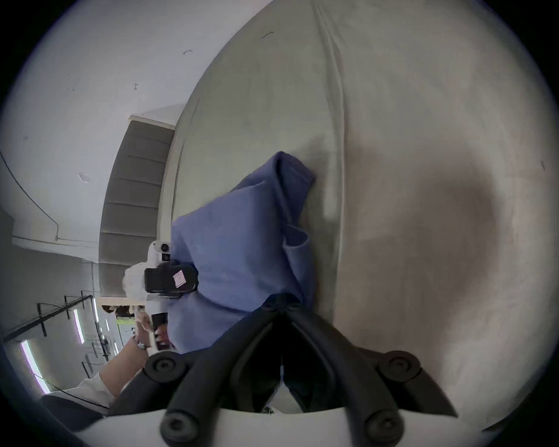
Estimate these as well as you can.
From the look of it, the surface at x=266, y=217 is 11 centimetres from the camera.
The surface at x=207, y=254 appears at a camera distance of 15 centimetres.
The distance between the lens and the surface at x=277, y=115 is 14 centimetres.
Between the surface at x=286, y=310 and the surface at x=183, y=103, the one closer to the camera is the surface at x=286, y=310.
When the surface at x=427, y=225 and the surface at x=209, y=298 are compared by camera distance, the farther is the surface at x=209, y=298.
